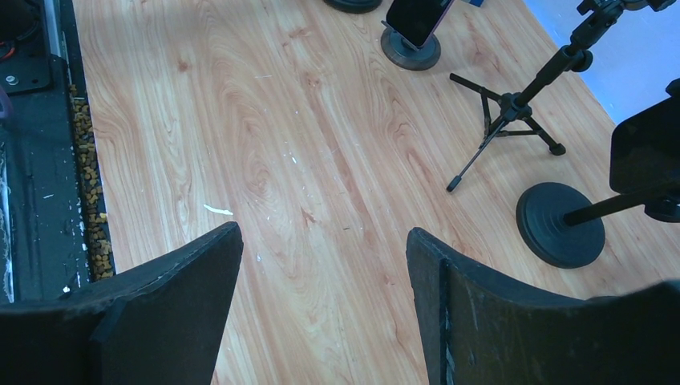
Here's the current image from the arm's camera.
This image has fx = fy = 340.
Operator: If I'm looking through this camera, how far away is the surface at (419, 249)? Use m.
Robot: about 0.123 m
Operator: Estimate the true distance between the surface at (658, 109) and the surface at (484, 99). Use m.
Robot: about 0.209 m
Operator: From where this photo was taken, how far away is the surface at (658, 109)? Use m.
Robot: about 0.269 m
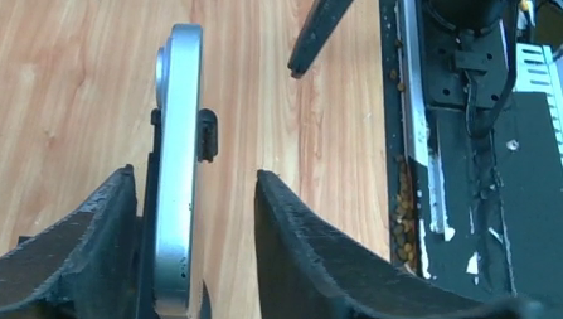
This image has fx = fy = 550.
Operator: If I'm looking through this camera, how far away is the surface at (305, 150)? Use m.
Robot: about 0.436 m
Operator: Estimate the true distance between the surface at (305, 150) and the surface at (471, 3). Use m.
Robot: about 0.184 m
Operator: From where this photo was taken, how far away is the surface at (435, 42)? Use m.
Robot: about 0.486 m
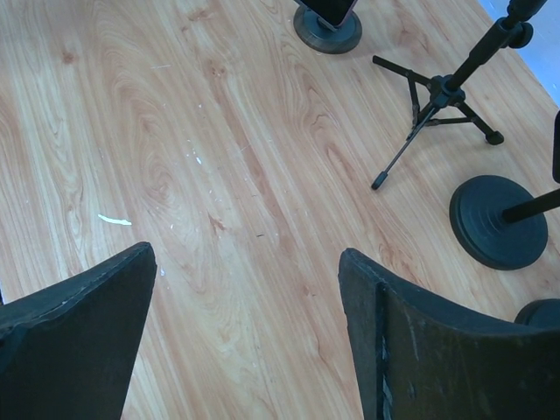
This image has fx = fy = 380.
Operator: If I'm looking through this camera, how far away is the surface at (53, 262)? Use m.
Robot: about 0.339 m
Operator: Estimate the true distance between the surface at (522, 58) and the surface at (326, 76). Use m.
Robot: about 0.308 m
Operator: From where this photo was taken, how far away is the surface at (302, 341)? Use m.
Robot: about 0.358 m
